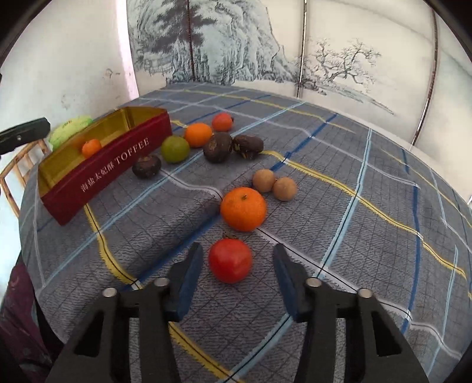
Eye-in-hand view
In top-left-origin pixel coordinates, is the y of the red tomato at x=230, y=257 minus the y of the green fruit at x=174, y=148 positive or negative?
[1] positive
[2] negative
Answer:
[1] positive
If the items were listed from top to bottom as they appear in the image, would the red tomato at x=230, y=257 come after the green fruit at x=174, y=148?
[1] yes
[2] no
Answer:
[1] yes
